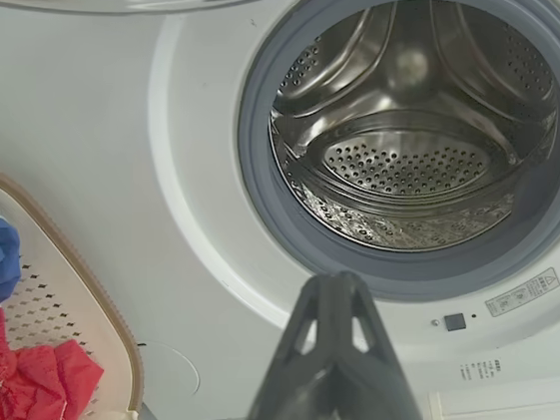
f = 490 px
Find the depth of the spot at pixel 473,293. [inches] I'd estimate 20.4 in.
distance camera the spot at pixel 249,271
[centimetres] Around 56.7 cm.
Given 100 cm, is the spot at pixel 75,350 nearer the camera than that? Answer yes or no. Yes.
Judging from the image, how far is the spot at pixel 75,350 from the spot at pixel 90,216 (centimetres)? About 14.5 cm.
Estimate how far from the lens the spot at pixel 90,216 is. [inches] That's 22.1 in.
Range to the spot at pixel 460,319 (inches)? It's roughly 21.0 in from the lens.
